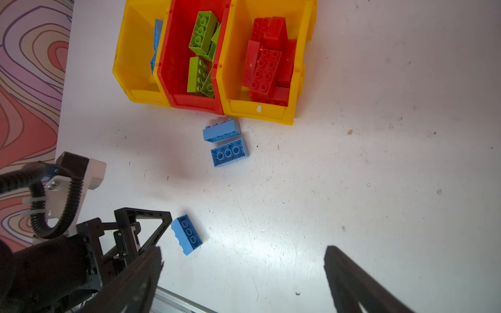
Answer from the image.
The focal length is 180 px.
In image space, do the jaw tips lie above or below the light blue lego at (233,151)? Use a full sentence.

In the shot, the jaw tips are below the light blue lego at (233,151).

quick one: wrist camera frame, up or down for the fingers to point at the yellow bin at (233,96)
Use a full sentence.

Per the wrist feed, pointing the jaws at the yellow bin at (233,96) needs a move up.

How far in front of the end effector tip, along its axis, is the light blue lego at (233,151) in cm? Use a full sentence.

The remaining forward travel before the fingers are even with the light blue lego at (233,151) is 22.0 centimetres.

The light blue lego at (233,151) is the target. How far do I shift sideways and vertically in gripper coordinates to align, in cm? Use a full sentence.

To line the gripper up with the light blue lego at (233,151) in its own frame, it should move 1.0 centimetres left and 4.7 centimetres down.

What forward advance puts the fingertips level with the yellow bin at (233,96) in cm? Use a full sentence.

The along-axis distance from the fingertips to the yellow bin at (233,96) works out to 25.7 centimetres.

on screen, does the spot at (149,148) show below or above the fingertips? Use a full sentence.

In the picture, the spot at (149,148) is above the fingertips.

